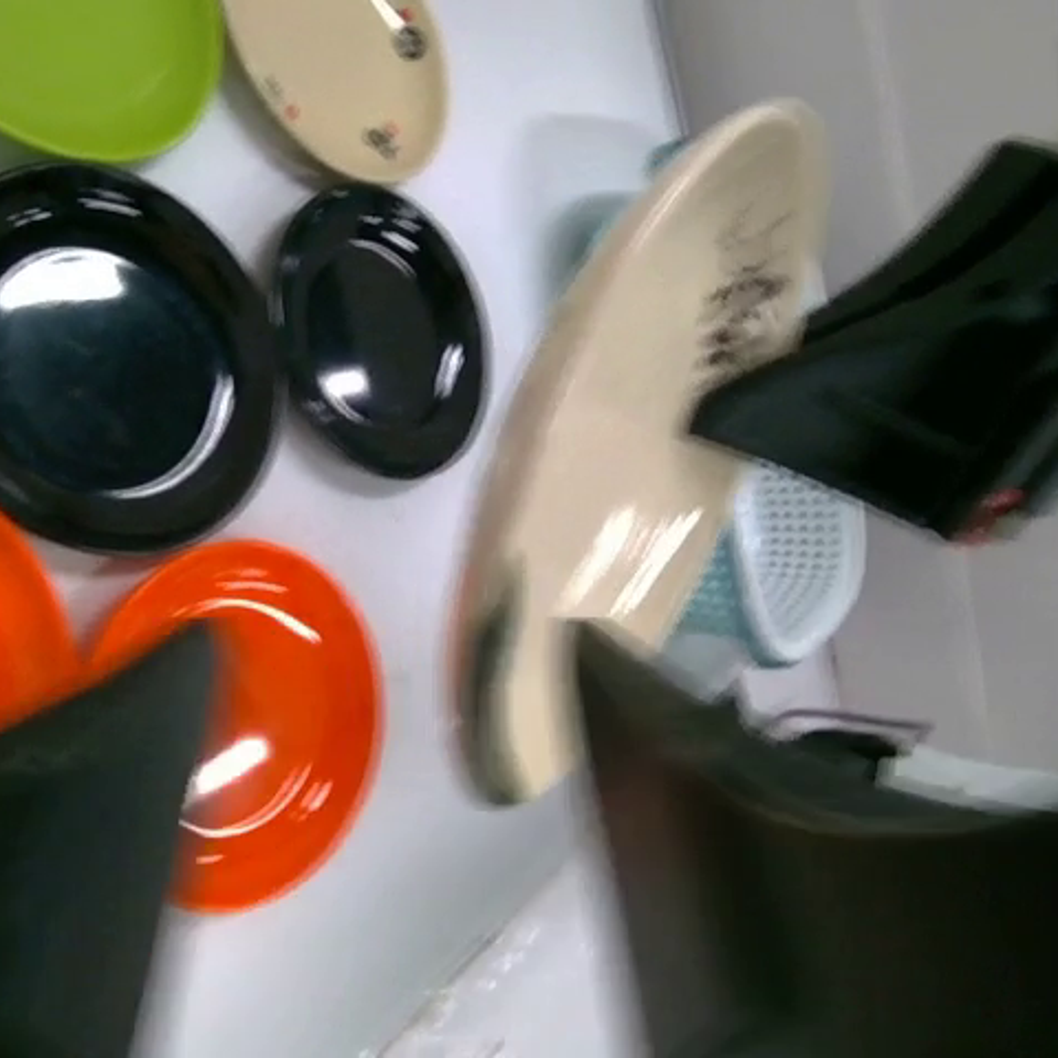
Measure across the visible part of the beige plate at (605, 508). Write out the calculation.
Real size ≈ 13.6 cm
Edges: (488, 791), (759, 107)
Size in the image = √((759 − 488)² + (791 − 107)²) = 736 px
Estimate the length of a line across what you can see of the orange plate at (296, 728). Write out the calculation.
Real size ≈ 15.1 cm
Edges: (194, 548), (307, 875)
Size in the image = √((307 − 194)² + (875 − 548)²) = 346 px
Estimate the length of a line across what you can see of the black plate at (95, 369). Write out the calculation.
Real size ≈ 14.6 cm
Edges: (93, 166), (93, 549)
Size in the image = 549 − 166 = 383 px
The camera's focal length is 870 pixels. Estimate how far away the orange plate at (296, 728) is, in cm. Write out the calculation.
Depth = focal length × real size / size in the image = 870 × 15.1 / 346 = 38.0 cm
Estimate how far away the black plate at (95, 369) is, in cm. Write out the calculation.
Depth = focal length × real size / size in the image = 870 × 14.6 / 383 = 33.2 cm
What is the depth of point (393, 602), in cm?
44.5
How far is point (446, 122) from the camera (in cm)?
48.4
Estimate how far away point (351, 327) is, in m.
0.43
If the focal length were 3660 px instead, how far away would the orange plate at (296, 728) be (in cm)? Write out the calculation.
Depth = focal length × real size / size in the image = 3660 × 15.1 / 346 = 159.7 cm
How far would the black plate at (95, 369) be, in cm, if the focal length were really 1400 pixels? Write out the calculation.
Depth = focal length × real size / size in the image = 1400 × 14.6 / 383 = 53.4 cm
